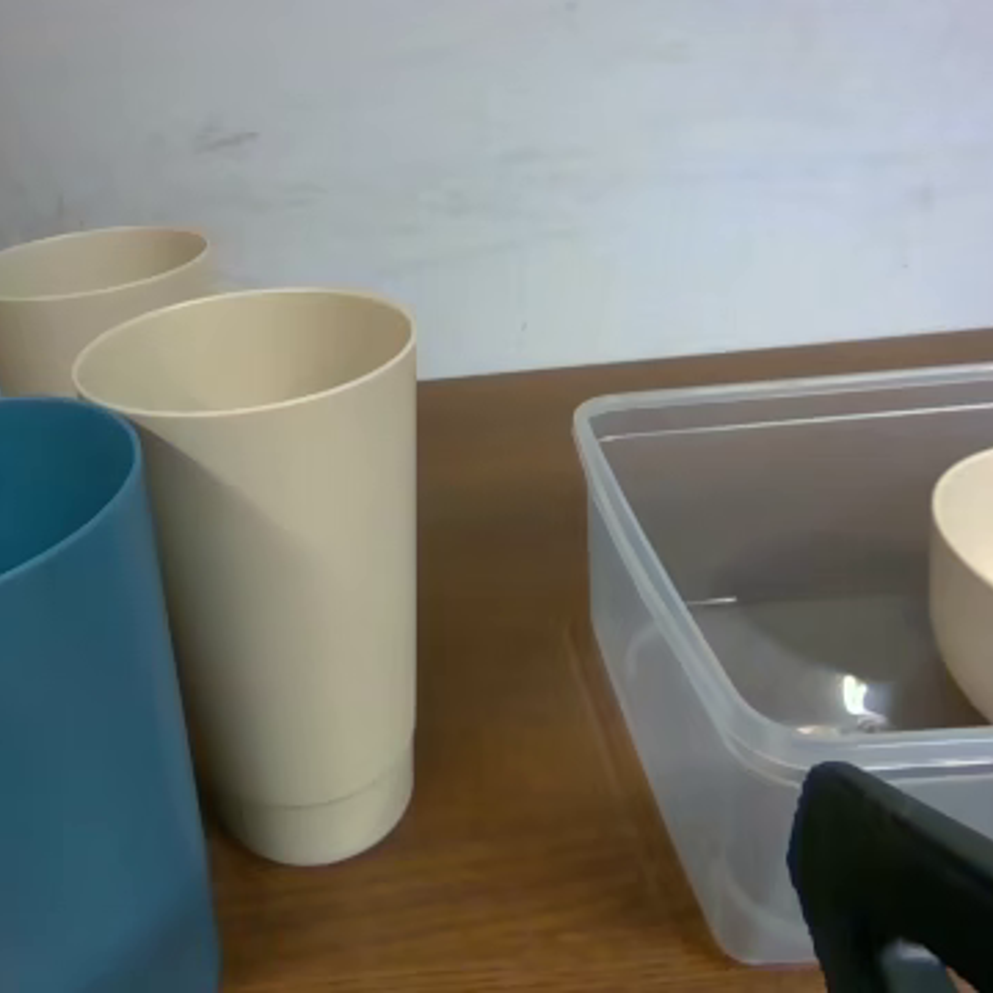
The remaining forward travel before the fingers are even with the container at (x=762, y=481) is 0.26 m.
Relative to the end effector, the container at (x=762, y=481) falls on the right.
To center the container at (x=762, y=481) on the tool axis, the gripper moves 0.16 m right and 0.08 m down.
